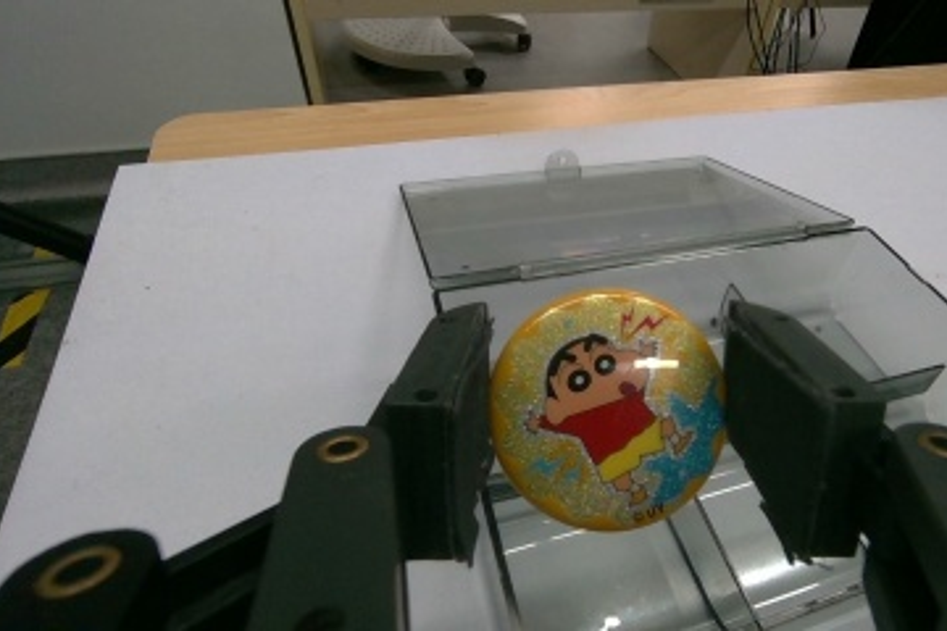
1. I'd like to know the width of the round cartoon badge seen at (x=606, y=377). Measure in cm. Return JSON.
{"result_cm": 3.7}
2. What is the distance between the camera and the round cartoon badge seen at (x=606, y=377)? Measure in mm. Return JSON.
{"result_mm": 91}
